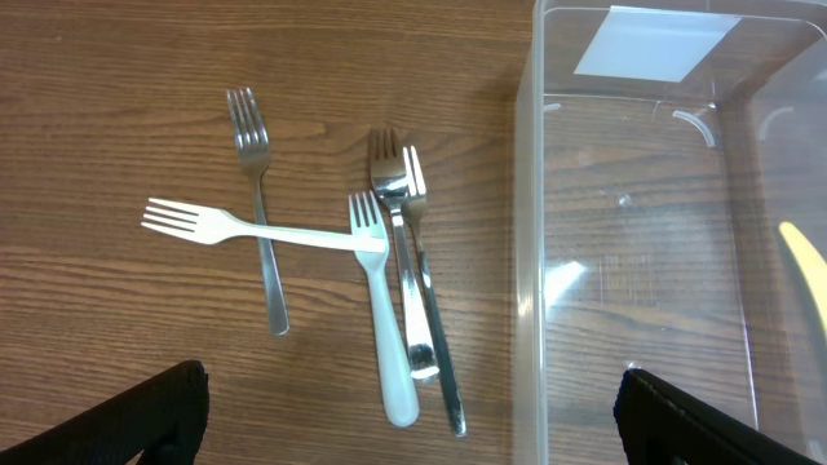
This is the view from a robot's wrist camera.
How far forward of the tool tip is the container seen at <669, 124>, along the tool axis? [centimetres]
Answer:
26.4
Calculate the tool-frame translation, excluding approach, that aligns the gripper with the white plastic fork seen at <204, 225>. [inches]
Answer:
left: 6.0 / down: 2.2
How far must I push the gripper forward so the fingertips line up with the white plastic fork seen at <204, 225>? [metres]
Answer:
0.206
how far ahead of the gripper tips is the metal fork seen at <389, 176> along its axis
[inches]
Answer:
8.8
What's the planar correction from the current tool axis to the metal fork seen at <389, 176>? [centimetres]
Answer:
left: 1.8 / down: 2.5
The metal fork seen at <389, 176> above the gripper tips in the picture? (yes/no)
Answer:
Yes.
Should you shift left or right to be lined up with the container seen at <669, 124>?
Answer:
right
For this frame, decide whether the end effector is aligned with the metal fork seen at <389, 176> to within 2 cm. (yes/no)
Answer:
No.
